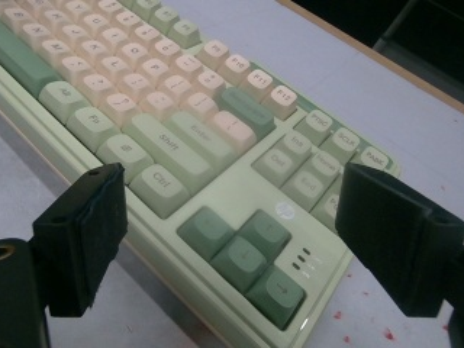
To keep the Ctrl key at [157, 186] from colliding with the green key at [29, 68], which sideways direction in the image should it not be moved, left or right?
Left

Suppose the Ctrl key at [157, 186] slid a tiny bit right within the picture. Would its on-screen distance from the green key at [29, 68] grow?
Yes

